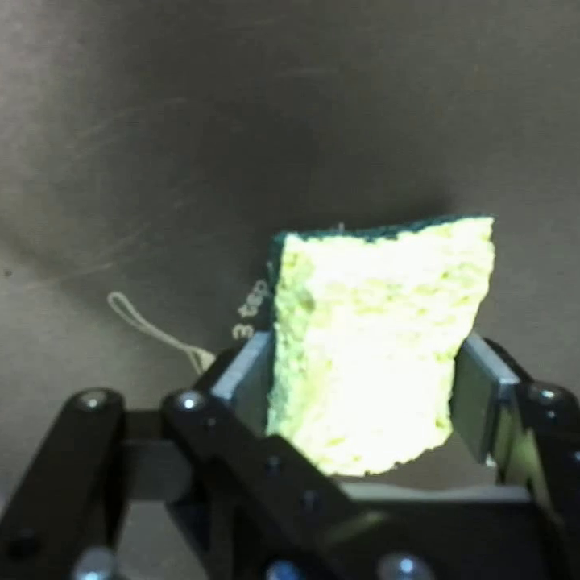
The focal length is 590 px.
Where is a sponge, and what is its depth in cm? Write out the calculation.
Location: (379, 288)
Endpoints: (276, 342), (458, 347)
Apparent size = sqrt((458 - 276)**2 + (347 - 342)**2) = 182 px
Physical size ~ 4.5 cm
Distance from the camera = focal length * physical size / apparent size = 590 * 4.5 / 182 = 14.6 cm
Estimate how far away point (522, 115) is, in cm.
14.1
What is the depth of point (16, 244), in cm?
14.2
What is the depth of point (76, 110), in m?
0.13
